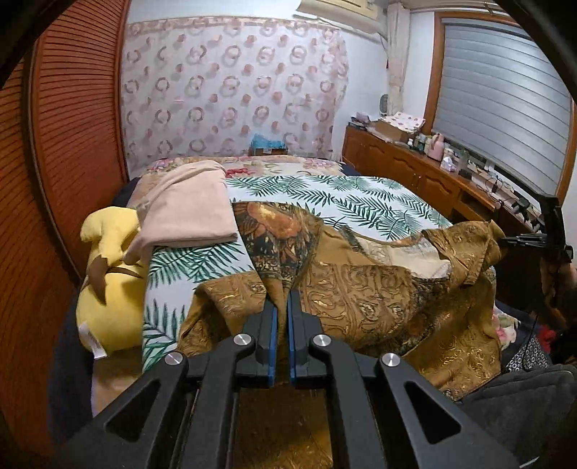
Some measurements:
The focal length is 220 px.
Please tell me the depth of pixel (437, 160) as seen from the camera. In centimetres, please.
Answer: The camera sees pixel (437, 160) at a depth of 144 cm.
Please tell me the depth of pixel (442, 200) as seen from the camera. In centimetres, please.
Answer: The camera sees pixel (442, 200) at a depth of 124 cm.
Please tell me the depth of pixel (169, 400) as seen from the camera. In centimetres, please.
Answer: The camera sees pixel (169, 400) at a depth of 5 cm.
